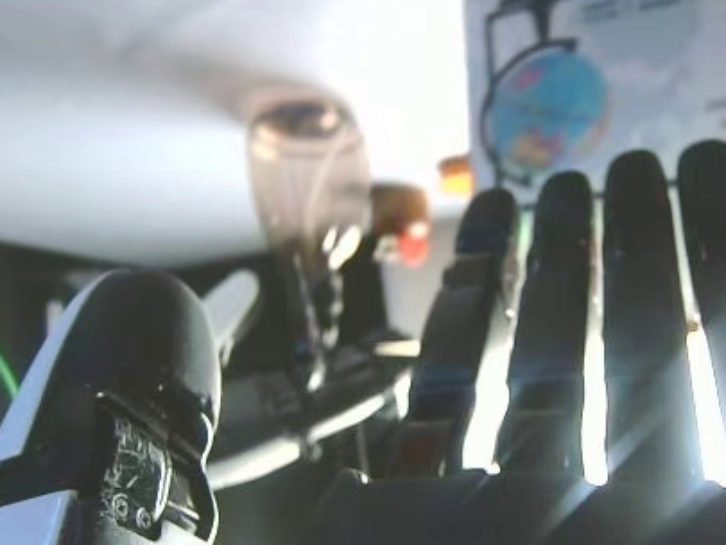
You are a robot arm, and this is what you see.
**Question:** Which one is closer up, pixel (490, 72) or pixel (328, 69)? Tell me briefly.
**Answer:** Out of pixel (490, 72) and pixel (328, 69), closest to the camera is pixel (490, 72).

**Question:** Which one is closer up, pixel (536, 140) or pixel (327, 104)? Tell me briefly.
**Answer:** Out of pixel (536, 140) and pixel (327, 104), closest to the camera is pixel (536, 140).

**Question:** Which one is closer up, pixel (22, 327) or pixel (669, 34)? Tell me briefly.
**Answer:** Out of pixel (22, 327) and pixel (669, 34), closest to the camera is pixel (669, 34).

